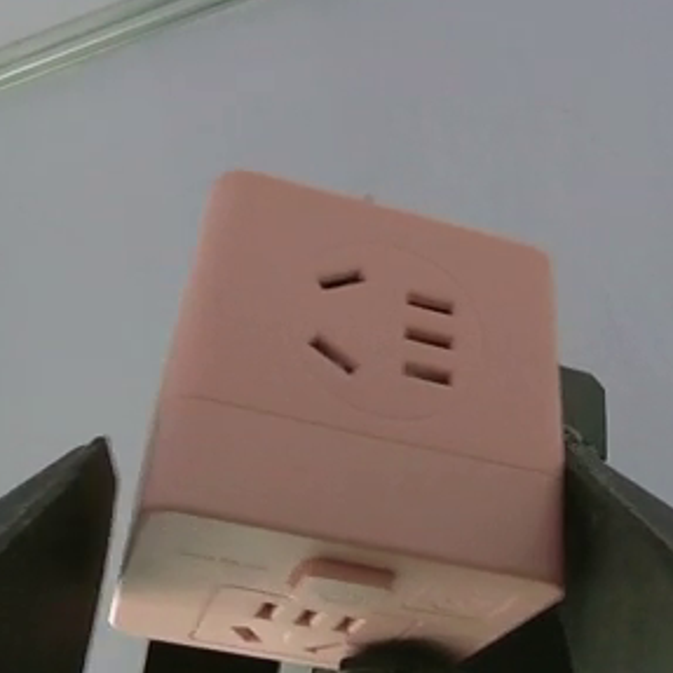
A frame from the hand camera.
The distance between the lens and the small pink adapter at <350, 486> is 4.8 inches.
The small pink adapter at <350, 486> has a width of 2.3 inches.
